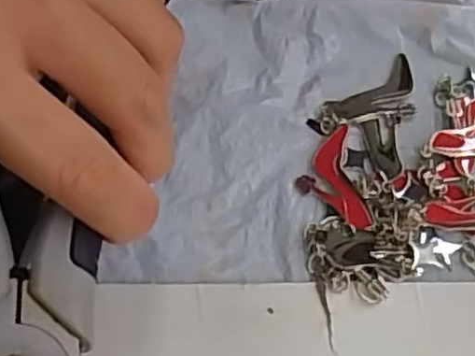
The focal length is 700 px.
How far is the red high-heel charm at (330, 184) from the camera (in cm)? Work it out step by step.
Opposite edges: (337, 125), (366, 230)
True span ≈ 4.5 cm
Span in pixels = √((366 - 337)² + (230 - 125)²) = 109 px
Distance = focal length × true span / span in pixels = 700 × 4.5 / 109 = 28.9 cm
